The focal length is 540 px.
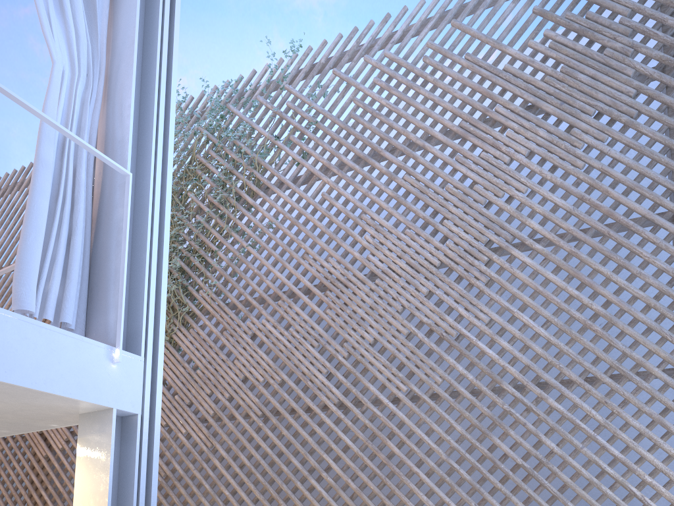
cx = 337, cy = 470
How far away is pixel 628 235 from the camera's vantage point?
267 centimetres

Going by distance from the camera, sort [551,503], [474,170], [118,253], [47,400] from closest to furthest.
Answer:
[47,400]
[118,253]
[551,503]
[474,170]

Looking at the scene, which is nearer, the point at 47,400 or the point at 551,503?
the point at 47,400

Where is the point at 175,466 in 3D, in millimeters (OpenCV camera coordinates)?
(-1084, -28, 3635)

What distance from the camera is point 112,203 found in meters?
1.54

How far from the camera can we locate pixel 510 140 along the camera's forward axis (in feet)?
9.57

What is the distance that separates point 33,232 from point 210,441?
2204 millimetres

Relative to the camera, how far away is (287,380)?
3335mm

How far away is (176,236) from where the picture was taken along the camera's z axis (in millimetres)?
3856

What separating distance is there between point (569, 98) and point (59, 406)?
2.96 m

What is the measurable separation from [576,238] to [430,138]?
1110 millimetres

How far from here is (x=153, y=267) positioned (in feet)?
5.17

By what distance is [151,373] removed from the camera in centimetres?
158

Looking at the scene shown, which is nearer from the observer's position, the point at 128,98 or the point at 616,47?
the point at 128,98

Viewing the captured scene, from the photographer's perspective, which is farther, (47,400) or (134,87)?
(134,87)

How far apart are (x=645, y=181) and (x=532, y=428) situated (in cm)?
220

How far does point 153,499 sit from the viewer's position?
1532 millimetres

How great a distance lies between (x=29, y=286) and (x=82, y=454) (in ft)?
1.44

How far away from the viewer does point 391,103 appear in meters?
3.25

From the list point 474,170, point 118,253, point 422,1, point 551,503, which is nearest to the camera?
point 118,253

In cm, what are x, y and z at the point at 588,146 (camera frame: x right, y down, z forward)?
(130, -168, 280)

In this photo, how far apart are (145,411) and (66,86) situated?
3.06ft

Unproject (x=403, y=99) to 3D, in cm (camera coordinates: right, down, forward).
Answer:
(39, -221, 322)
